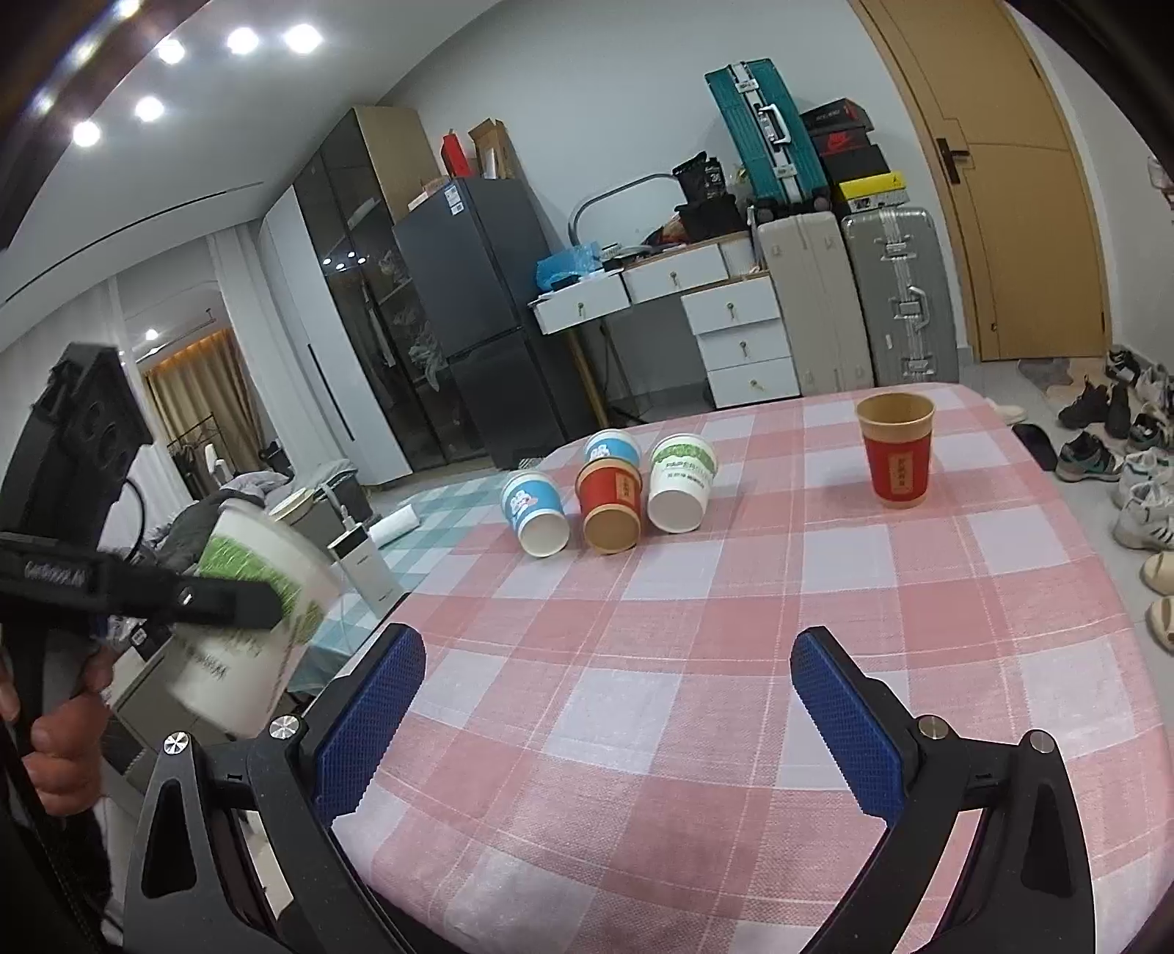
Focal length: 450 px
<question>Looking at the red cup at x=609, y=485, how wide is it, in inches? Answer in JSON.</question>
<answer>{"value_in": 2.4}</answer>
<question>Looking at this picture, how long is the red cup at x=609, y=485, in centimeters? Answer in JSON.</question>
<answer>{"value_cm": 10.2}</answer>
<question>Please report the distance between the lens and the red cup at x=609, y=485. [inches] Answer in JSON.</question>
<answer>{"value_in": 17.8}</answer>
